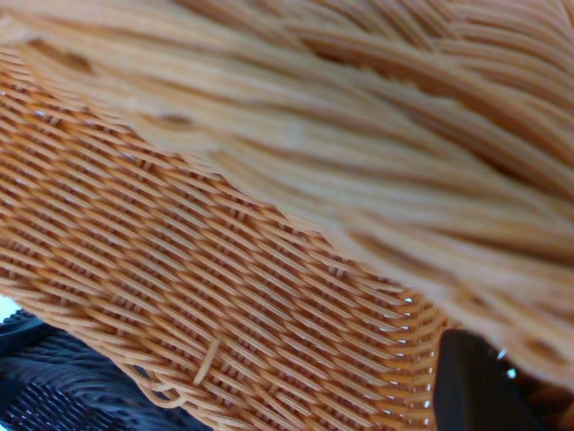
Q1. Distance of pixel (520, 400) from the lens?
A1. 3.8 in

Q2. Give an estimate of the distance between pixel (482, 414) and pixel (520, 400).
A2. 0.4 in

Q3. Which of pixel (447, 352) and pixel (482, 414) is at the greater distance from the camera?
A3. pixel (447, 352)

